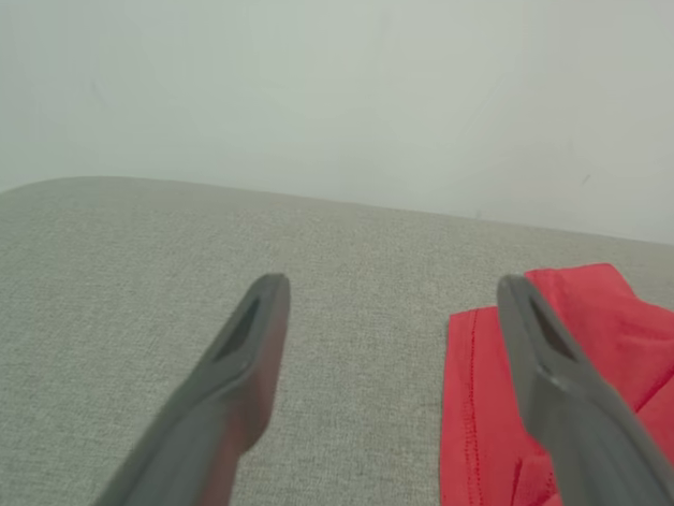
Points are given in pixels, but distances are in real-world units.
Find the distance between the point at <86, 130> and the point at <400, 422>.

22in

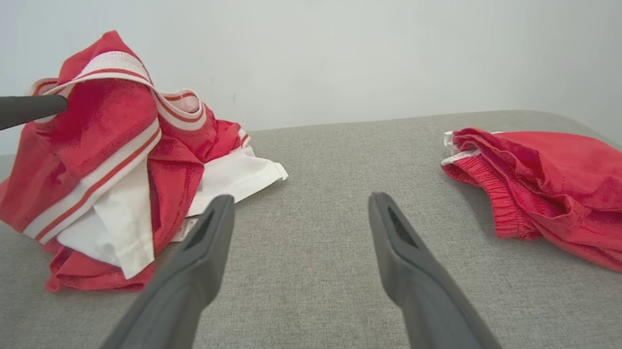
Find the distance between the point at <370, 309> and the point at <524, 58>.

24in

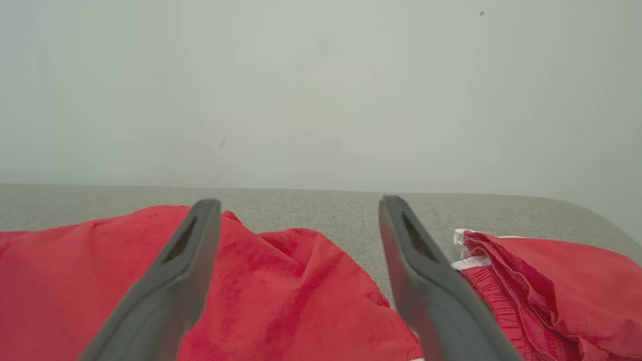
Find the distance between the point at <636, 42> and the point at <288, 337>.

26in

